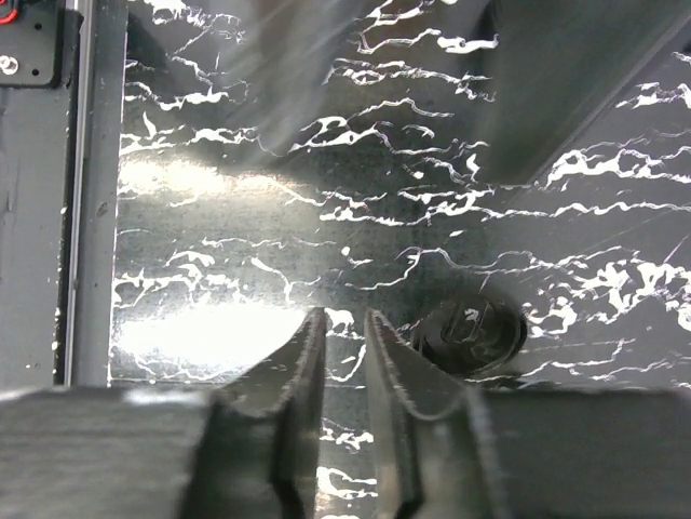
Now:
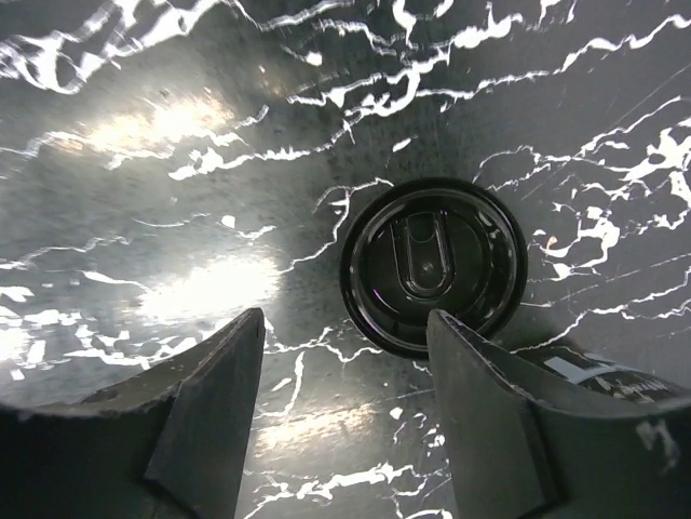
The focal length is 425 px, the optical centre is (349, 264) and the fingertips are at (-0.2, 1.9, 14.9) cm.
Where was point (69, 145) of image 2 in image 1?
[266, 183]
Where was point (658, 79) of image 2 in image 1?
[608, 234]
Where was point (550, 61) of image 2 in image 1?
[548, 208]
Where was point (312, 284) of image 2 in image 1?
[384, 301]
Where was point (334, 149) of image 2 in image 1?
[417, 226]
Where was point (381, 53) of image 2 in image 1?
[455, 181]
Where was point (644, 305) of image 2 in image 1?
[585, 367]
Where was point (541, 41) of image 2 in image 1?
[545, 197]
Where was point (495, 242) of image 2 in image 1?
[499, 302]
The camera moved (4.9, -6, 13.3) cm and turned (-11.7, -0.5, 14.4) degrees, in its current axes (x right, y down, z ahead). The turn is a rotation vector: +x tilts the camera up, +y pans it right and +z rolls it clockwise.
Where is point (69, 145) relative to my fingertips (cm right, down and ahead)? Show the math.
In image 1: (266, 183)
Lens distortion: small
With the camera's turn undone = (266, 183) rotated by (11.7, 0.5, -14.4) degrees = (235, 114)
Parallax in x = 235 - 69 = 166 px
Pixels from centre = 235 - 349 = -114 px
Depth = (focal length * move right - pixels from centre * move ahead) / parallax = (425 * 4.9 - (-114) * 13.3) / 166 = (2082.5 - (-1516.2)) / 166 = 3598.7 / 166 = 21.7 cm
Right of the camera ~ -14.5 cm
Down from the camera ~ -6.1 cm
From the fingertips = (right, down, depth) - fingertips = (-14.5, -6.1, 21.7) - (-0.2, 1.9, 14.9) = (-14.3, -8.0, 6.8) cm
Would closing now pinch that exact spot? no
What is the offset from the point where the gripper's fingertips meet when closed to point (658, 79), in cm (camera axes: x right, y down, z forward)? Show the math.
In image 1: (608, 234)
Lens distortion: small
With the camera's turn undone = (608, 234) rotated by (11.7, 0.5, -14.4) degrees = (599, 76)
Parallax in x = 599 - 658 = -59 px
Pixels from centre = 599 - 349 = 250 px
Depth = (focal length * move right - pixels from centre * move ahead) / parallax = (425 * 4.9 - 250 * 13.3) / (-59) = (2082.5 - 3325) / (-59) = -1242.5 / (-59) = 21.1 cm
Right of the camera ~ 15.6 cm
Down from the camera ~ -9.3 cm
From the fingertips = (right, down, depth) - fingertips = (15.6, -9.3, 21.1) - (-0.2, 1.9, 14.9) = (15.8, -11.2, 6.2) cm
Would closing now pinch that exact spot? no
